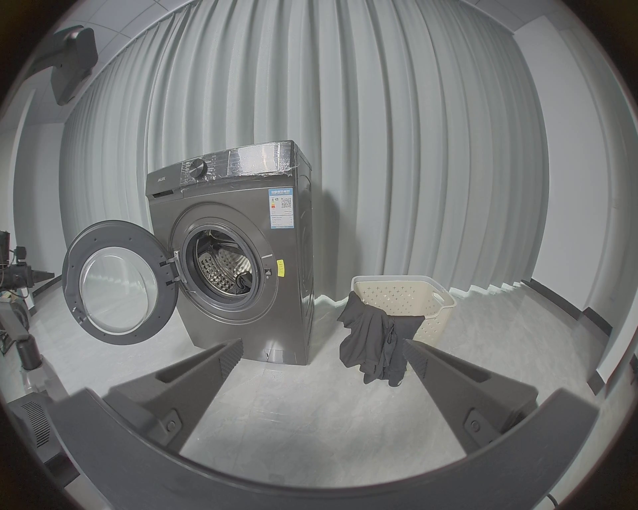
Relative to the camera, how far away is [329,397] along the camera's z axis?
544mm

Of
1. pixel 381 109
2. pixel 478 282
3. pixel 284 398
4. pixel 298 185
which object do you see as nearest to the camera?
pixel 298 185

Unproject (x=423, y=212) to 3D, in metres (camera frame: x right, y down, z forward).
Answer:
(0.663, -0.270, 0.993)

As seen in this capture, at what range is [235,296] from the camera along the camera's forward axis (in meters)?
0.659

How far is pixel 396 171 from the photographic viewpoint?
0.928 m

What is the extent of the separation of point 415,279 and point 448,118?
1.084 m

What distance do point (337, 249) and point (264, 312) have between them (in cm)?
59.8

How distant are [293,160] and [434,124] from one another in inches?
39.97

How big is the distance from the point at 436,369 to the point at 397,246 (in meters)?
1.090

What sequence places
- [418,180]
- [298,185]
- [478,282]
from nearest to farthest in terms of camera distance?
[298,185]
[418,180]
[478,282]

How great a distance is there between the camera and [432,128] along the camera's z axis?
801 millimetres

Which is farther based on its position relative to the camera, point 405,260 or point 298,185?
point 405,260

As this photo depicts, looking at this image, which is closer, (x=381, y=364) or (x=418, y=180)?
(x=381, y=364)

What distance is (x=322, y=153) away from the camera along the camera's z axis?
0.940 metres

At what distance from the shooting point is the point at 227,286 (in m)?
0.722

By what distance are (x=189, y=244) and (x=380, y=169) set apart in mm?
1008

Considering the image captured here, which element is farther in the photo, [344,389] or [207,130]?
[207,130]

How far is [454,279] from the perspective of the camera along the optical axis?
3.768ft

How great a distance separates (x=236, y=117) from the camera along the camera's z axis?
0.787 m

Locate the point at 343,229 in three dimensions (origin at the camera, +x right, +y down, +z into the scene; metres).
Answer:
(0.141, -0.145, 1.018)

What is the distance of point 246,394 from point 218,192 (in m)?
0.750

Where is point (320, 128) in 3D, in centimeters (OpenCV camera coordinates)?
(0.4, -74.9, 88.9)

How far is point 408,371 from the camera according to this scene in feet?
2.038
